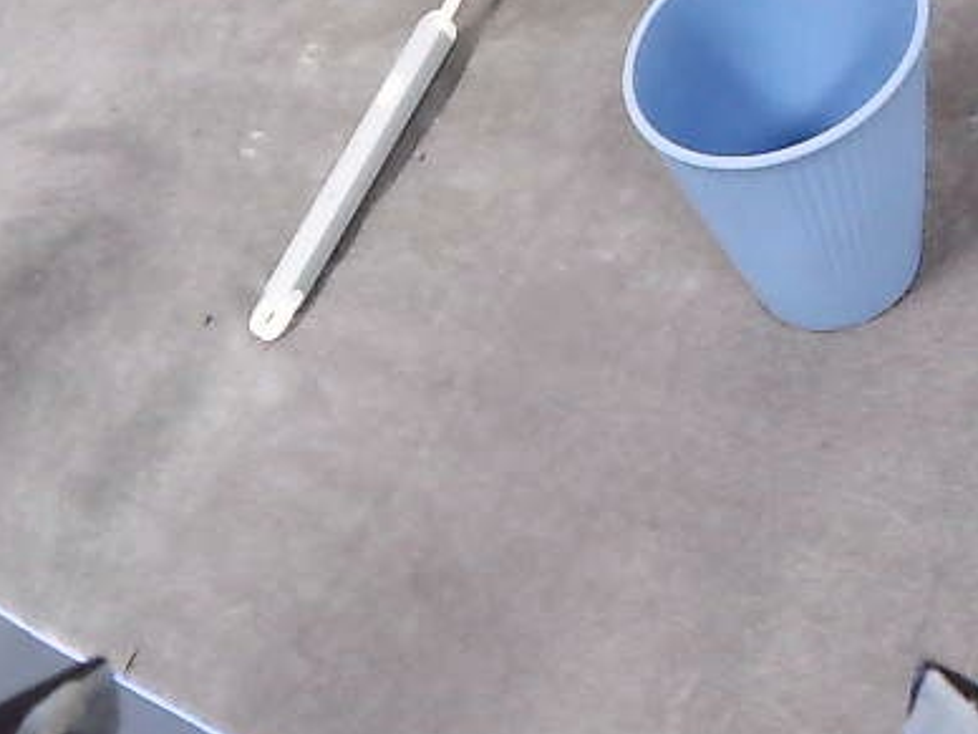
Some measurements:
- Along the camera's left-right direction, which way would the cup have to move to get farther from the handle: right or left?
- right
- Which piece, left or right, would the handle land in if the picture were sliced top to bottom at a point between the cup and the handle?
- left
